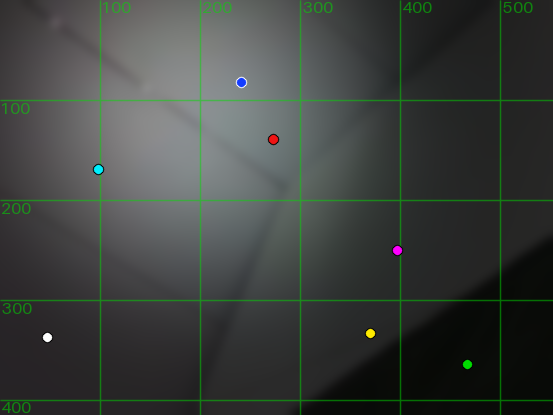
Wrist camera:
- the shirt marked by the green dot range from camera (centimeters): 41.4
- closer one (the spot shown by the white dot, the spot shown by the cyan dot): spot shown by the white dot
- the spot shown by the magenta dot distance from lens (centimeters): 62.9
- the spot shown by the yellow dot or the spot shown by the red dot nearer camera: spot shown by the yellow dot
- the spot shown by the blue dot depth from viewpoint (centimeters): 109.7
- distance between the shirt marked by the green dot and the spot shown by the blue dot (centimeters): 81.8
